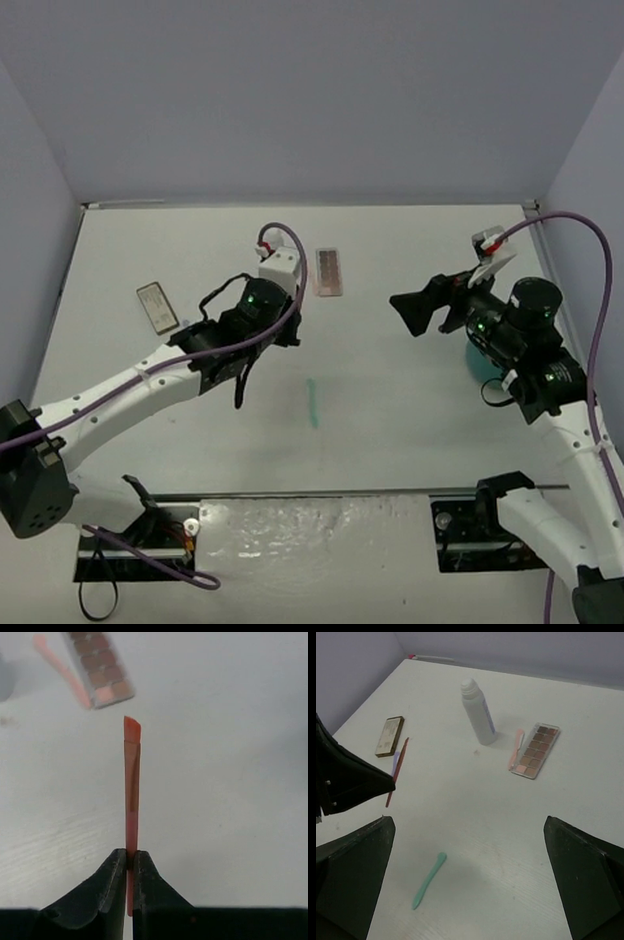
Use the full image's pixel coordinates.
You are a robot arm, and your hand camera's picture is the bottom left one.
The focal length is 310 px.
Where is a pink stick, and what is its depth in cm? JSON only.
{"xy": [69, 678], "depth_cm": 34.8}
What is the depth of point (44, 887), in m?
0.310
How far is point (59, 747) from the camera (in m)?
0.336
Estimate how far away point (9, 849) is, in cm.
31.1
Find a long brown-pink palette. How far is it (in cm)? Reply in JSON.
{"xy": [101, 667], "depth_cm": 35.4}
